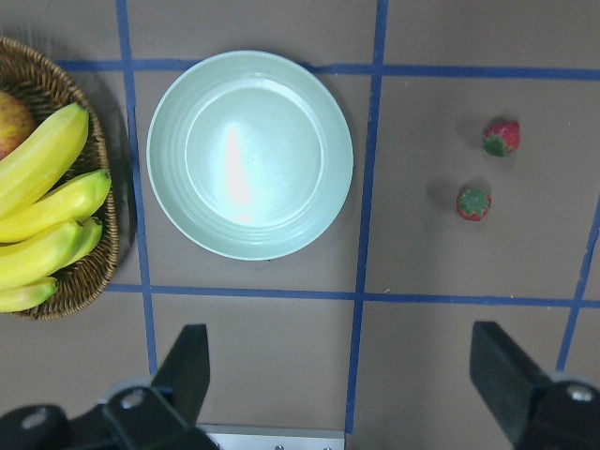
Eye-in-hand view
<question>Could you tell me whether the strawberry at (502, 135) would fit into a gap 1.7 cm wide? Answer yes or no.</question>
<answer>no</answer>
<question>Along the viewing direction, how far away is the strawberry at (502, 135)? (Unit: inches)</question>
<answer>It's 15.7 in away.</answer>
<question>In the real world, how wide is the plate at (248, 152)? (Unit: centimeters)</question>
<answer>19.5 cm</answer>
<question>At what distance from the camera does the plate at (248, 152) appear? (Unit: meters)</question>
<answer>The camera is 0.432 m from the plate at (248, 152).</answer>
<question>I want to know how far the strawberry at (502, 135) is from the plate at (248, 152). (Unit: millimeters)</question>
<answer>Around 238 mm, point to point.</answer>
